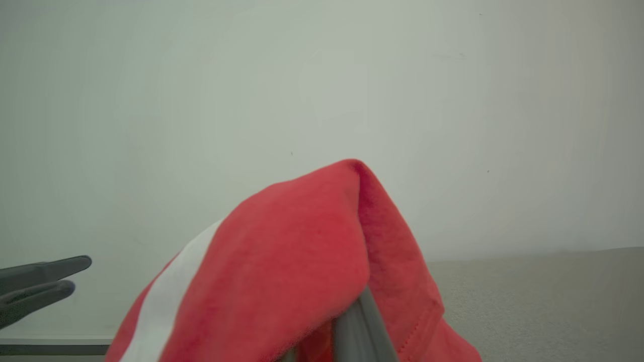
How far away from the viewer does the spot at pixel (292, 39) sit, in inches?
Approximately 22.0 inches
How far away from the viewer does the spot at pixel (183, 145) sit, in inches?
Approximately 23.4 inches
How far away from the viewer does the spot at pixel (299, 84) sit, in inches?
Approximately 22.9 inches
How far away from the viewer does the spot at pixel (202, 140) sit, in inches?
Approximately 23.5 inches
How far away from the viewer does the spot at pixel (123, 156) sit, in inches?
Approximately 23.2 inches
How far away from the viewer does the spot at pixel (505, 248) sit, in inches?
Approximately 28.8 inches
Looking at this photo, what's the depth of the spot at pixel (146, 42), in inches?
Approximately 21.1 inches
Please estimate how far the spot at pixel (183, 145) lies from the spot at pixel (292, 39). Answer in inches.
Approximately 14.1 inches
